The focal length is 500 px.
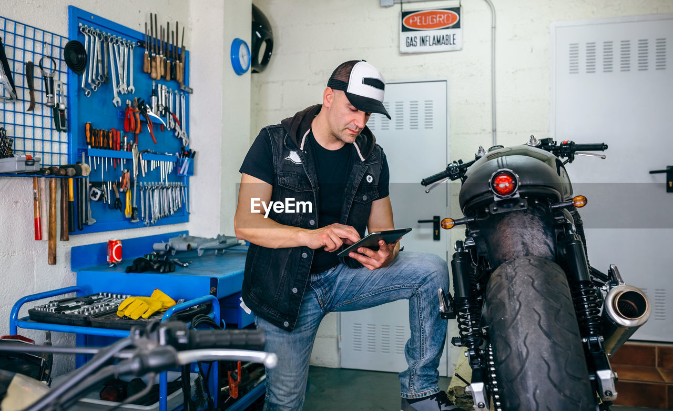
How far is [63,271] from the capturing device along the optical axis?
2.54 metres

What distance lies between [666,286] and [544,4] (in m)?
2.09

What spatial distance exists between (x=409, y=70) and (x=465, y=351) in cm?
284

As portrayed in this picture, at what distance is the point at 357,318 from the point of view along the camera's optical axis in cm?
383

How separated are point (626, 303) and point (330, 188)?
3.90ft

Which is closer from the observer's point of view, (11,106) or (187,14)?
(11,106)

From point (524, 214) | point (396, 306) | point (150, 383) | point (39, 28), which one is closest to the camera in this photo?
point (150, 383)

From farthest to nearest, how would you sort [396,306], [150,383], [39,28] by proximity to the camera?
[396,306], [39,28], [150,383]

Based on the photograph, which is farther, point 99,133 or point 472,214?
point 99,133

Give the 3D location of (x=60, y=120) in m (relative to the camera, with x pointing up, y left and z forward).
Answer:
(0.42, 1.36, 2.45)

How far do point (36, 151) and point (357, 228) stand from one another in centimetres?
157

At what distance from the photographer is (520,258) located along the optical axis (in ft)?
4.19

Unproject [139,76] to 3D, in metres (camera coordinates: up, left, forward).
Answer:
(0.78, 1.20, 3.03)

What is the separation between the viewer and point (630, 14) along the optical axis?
11.0 feet

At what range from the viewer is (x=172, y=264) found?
257 cm

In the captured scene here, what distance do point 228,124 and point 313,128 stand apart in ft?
5.29

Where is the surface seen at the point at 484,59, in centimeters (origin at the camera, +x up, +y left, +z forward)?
(106, -107, 362)

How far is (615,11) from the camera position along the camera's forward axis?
339 cm

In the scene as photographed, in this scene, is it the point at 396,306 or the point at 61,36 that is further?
the point at 396,306

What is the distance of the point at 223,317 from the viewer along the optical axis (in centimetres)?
279

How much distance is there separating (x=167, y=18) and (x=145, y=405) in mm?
2396

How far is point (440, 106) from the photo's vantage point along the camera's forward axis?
3674 millimetres

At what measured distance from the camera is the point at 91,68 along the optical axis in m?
2.65
